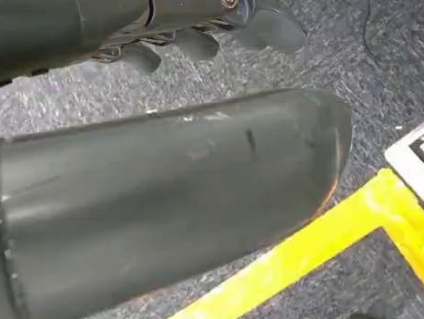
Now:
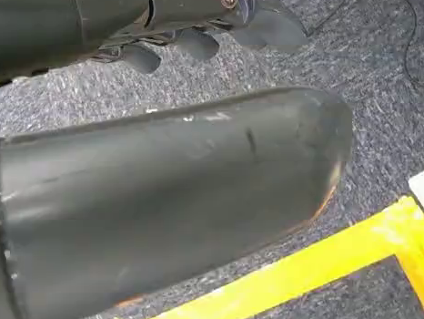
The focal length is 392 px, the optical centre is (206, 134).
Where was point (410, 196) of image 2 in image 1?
[388, 168]
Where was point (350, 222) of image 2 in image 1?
[335, 202]
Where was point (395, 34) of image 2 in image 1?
[352, 16]
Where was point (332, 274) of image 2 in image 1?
[325, 255]
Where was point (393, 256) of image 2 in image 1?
[380, 228]
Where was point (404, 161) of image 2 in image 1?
[377, 135]
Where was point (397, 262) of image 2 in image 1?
[384, 233]
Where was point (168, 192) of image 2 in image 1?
moved
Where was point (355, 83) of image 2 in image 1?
[321, 67]
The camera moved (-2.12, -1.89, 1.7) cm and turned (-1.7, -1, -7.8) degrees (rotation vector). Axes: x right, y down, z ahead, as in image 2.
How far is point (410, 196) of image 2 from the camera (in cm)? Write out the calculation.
Match in image 1: (388, 168)
Lens distortion: small
Corrected for the turn = (388, 168) rotated by (1.7, 1, 7.8) degrees = (390, 182)
Shift in x = 390 - 410 = -20 px
Pixels from centre = 390 - 206 = 184 px
Depth = (focal length * move right - pixels from centre * move ahead) / shift = (392 * (-2.12) - 184 * 1.7) / (-20) = (-831.04 - 312.8) / (-20) = -1143.84 / (-20) = 57.2 cm
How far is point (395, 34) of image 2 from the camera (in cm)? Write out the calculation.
Match in image 1: (352, 16)
Lens distortion: small
Corrected for the turn = (352, 16) rotated by (1.7, 1, 7.8) degrees = (377, 24)
Shift in x = 377 - 395 = -18 px
Pixels from centre = 377 - 206 = 171 px
Depth = (focal length * move right - pixels from centre * move ahead) / shift = (392 * (-2.12) - 171 * 1.7) / (-18) = (-831.04 - 290.7) / (-18) = -1121.74 / (-18) = 62.3 cm
